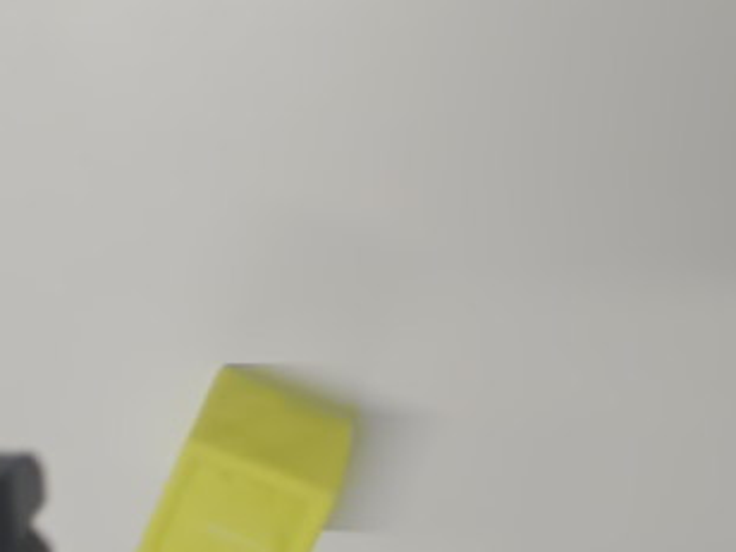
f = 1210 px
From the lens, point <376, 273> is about 449 millimetres away.
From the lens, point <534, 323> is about 451 millimetres away.
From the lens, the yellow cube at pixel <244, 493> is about 429 millimetres away.
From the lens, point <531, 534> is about 485 millimetres away.
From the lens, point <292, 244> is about 448 millimetres away.
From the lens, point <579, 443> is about 468 millimetres away.
